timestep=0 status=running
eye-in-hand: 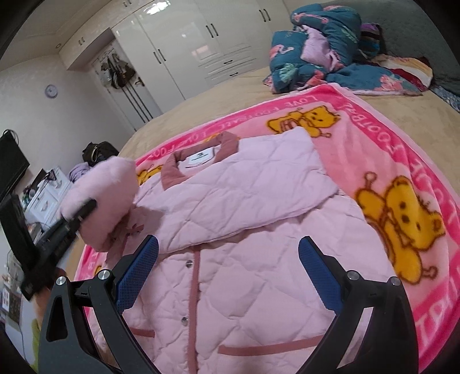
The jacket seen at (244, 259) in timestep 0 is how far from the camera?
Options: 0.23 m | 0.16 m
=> 0.23 m
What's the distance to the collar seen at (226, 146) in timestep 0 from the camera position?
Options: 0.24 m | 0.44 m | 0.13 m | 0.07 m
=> 0.44 m
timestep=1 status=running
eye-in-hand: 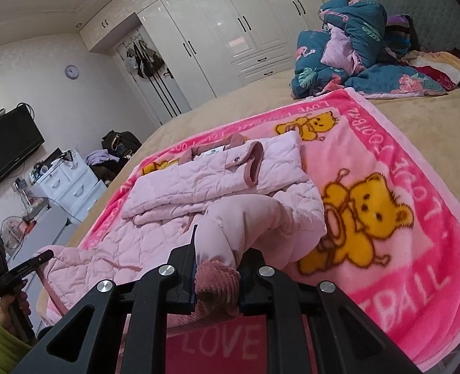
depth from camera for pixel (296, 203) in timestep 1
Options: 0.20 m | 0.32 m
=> 0.32 m
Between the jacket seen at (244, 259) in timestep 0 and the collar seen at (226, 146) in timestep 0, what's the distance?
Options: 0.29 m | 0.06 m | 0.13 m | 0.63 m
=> 0.29 m
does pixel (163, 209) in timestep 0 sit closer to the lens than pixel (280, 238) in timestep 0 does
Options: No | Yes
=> No
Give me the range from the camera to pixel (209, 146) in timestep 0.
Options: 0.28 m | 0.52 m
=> 0.52 m
